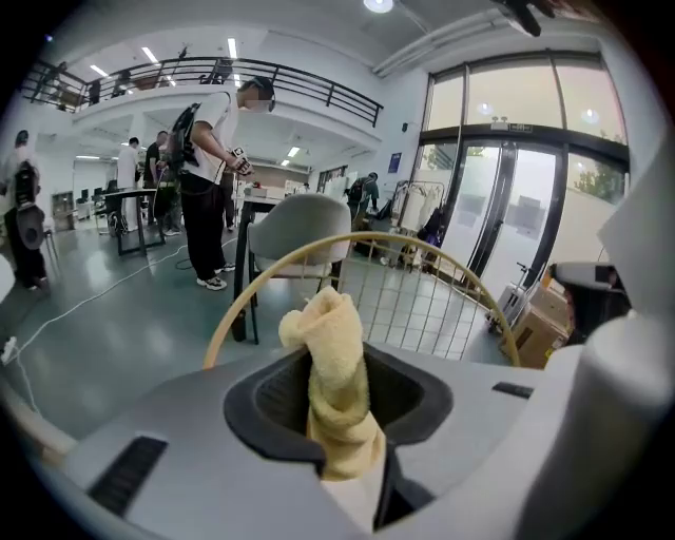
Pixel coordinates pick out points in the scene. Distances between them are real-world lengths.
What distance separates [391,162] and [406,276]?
256.0cm

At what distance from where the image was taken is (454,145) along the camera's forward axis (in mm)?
2070

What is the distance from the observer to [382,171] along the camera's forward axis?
10.992ft

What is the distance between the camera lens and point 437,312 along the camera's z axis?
155.2 centimetres

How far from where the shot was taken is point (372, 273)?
7.202ft

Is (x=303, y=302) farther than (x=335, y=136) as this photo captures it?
No

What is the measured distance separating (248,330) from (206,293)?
1.768ft

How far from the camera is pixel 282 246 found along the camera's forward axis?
21.83 inches

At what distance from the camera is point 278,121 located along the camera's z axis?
2.63m

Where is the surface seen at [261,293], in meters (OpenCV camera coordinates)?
(-0.588, 0.229, 1.177)

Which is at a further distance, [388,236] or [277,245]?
[277,245]

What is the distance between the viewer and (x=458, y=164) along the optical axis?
6.699 feet

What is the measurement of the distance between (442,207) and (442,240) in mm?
594

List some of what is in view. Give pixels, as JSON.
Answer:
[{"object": "cloth", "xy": [335, 380]}]

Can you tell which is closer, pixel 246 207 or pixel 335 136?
pixel 246 207

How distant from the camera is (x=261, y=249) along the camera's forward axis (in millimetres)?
578

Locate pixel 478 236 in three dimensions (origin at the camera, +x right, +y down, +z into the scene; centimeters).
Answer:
(217.2, -42.7, 191.1)

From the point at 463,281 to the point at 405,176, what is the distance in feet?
7.55
